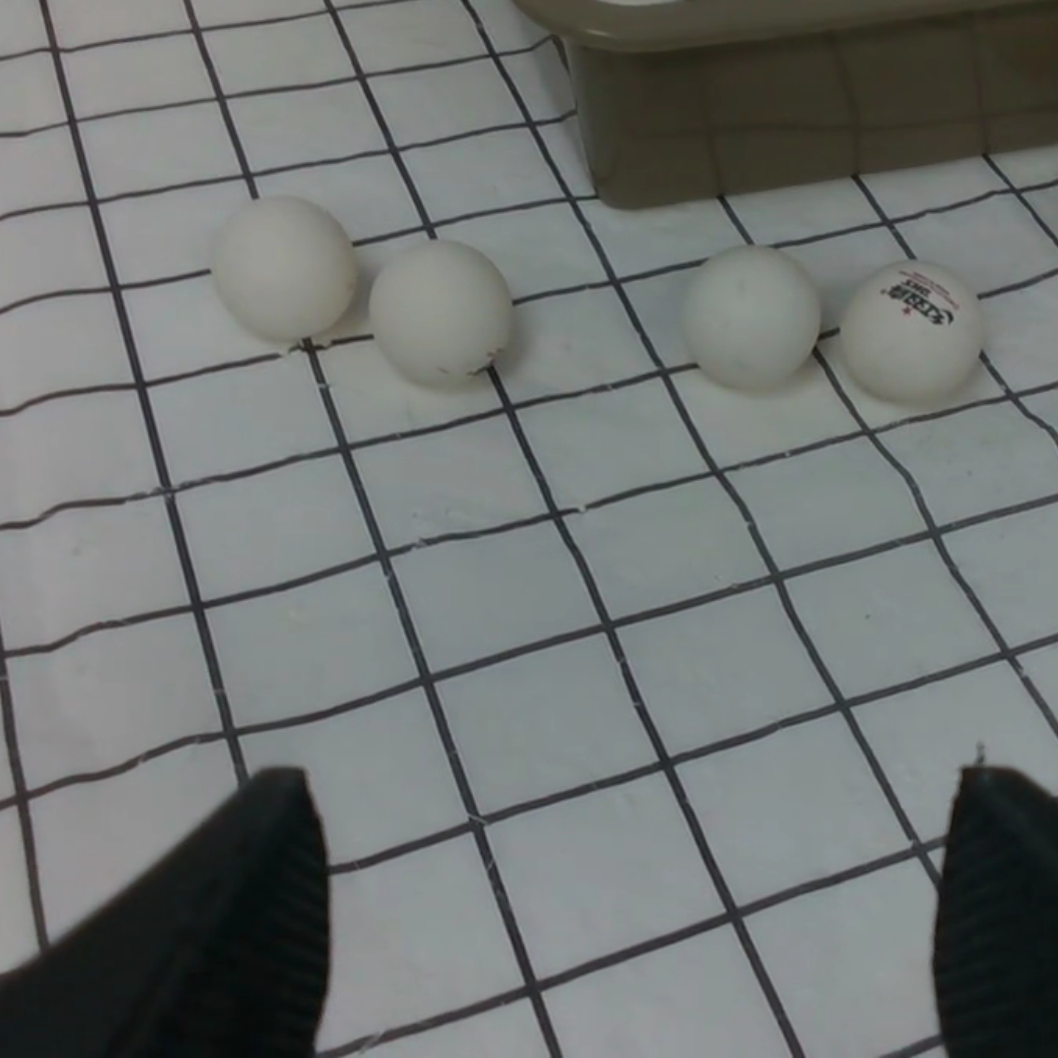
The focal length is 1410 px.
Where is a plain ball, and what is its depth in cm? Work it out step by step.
Pixel: (284, 264)
Edge pixels: (232, 215), (336, 320)
Apparent size = sqrt((336 - 232)^2 + (320 - 215)^2) = 148 px
Physical size: about 4.1 cm
Depth = focal length * physical size / apparent size = 1410 * 4.1 / 148 = 39.1 cm
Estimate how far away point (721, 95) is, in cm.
41.7
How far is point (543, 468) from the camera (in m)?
0.40
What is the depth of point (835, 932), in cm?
32.3
